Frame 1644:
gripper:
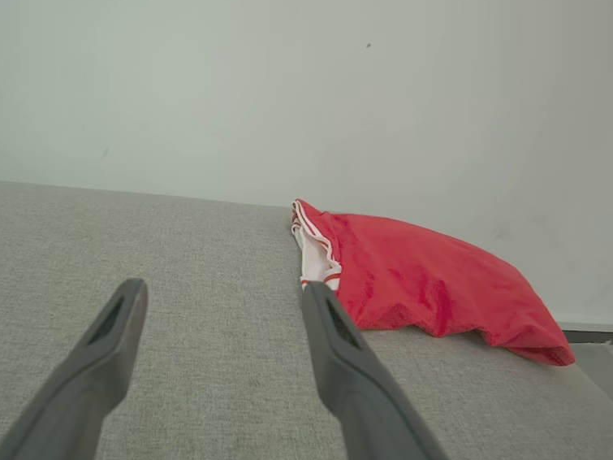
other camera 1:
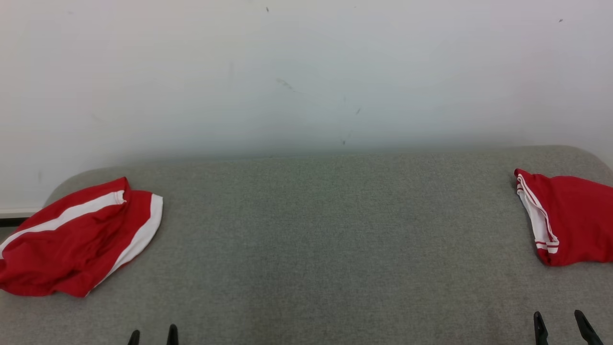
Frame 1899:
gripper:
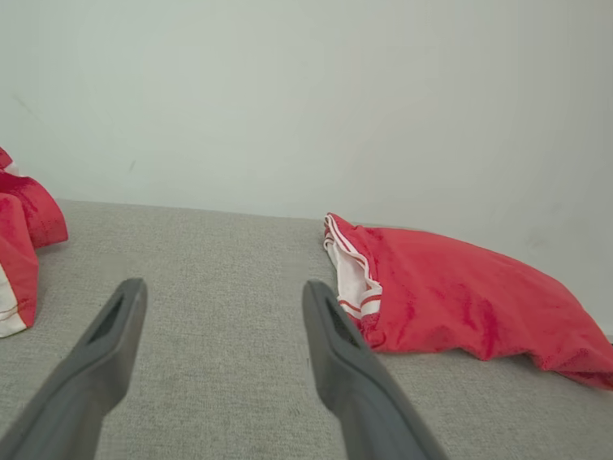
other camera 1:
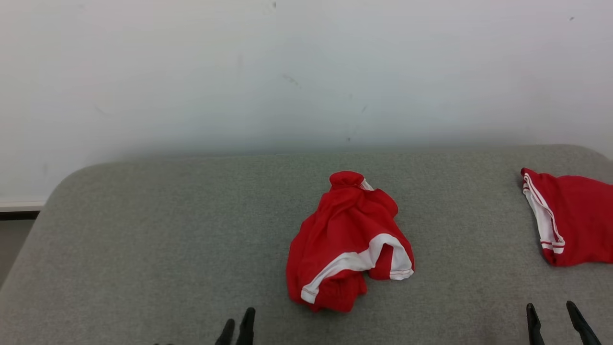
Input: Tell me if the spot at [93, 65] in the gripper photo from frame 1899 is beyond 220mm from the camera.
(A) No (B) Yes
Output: B
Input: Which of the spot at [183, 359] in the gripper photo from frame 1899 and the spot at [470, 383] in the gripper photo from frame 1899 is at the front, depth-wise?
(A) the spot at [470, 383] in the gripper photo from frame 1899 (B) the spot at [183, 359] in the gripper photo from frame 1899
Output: B
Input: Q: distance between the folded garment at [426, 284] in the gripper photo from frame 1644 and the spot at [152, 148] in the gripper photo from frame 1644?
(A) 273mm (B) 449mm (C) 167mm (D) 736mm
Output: B
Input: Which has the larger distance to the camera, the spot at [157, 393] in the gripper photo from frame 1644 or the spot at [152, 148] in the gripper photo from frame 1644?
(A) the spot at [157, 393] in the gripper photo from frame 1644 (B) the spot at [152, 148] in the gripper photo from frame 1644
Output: B
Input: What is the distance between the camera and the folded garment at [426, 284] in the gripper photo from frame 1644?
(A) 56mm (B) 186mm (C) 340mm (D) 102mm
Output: C
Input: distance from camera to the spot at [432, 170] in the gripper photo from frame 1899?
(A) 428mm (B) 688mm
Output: B
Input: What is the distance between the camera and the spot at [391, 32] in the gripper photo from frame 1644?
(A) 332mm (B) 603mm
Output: B
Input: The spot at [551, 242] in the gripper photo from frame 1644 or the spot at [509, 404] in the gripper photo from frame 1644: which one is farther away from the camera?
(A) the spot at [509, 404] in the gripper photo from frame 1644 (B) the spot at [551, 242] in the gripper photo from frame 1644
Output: B
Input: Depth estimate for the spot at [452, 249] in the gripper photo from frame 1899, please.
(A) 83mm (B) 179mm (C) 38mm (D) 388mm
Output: D
